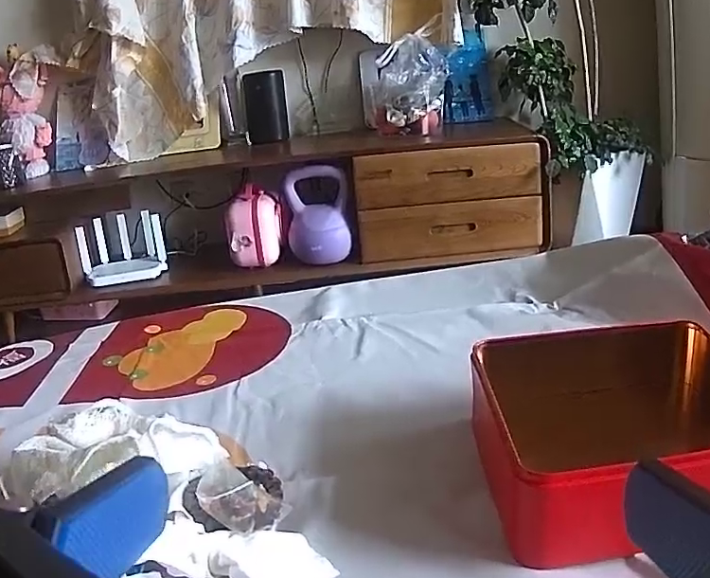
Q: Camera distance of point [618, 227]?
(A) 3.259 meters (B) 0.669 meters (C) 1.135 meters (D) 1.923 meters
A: (D)
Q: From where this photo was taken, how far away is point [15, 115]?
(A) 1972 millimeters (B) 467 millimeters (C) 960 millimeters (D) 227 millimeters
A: (A)
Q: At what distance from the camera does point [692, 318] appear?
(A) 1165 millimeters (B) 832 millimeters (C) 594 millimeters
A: (C)
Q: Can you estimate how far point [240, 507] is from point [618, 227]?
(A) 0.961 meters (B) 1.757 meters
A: (B)
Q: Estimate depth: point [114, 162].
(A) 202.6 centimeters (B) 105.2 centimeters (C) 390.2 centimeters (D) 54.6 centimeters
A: (A)
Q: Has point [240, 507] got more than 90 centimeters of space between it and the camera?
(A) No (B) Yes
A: (A)
